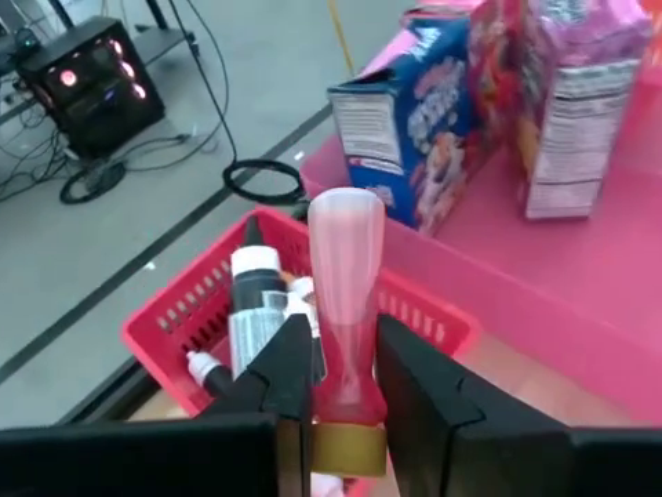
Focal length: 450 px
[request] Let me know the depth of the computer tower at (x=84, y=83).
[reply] around 190cm
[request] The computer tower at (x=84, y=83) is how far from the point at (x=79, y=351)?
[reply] around 123cm
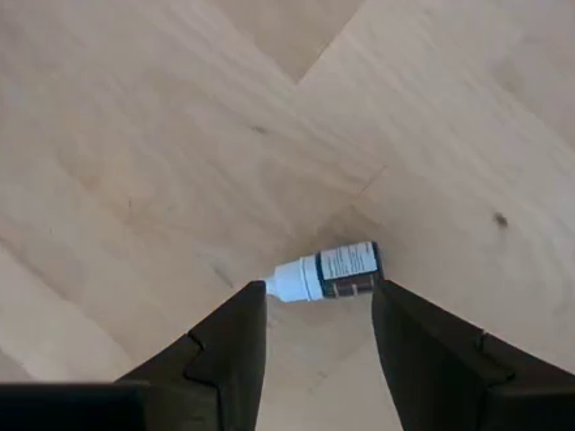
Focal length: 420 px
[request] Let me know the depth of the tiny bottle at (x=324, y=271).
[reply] around 15cm
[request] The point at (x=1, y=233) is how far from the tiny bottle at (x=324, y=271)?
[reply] around 15cm
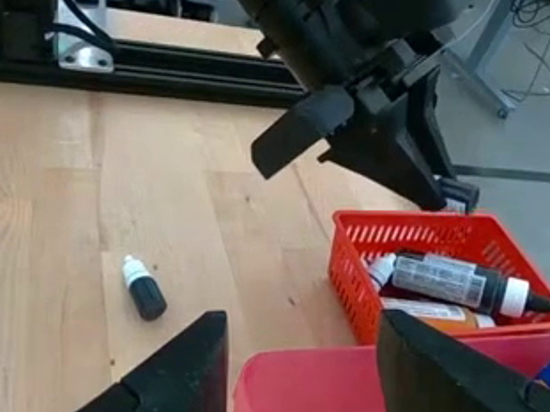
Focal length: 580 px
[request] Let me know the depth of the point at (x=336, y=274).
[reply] around 42cm
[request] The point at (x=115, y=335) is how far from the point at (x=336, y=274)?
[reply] around 17cm
